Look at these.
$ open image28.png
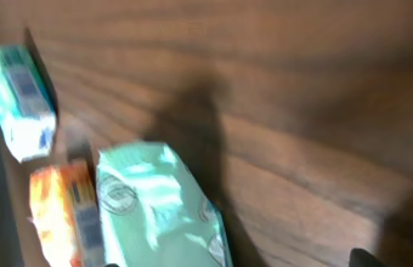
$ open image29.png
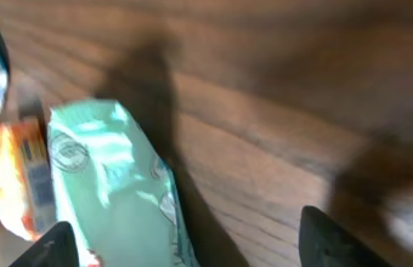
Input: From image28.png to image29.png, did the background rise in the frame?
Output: yes
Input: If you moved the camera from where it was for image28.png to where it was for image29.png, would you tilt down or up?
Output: down
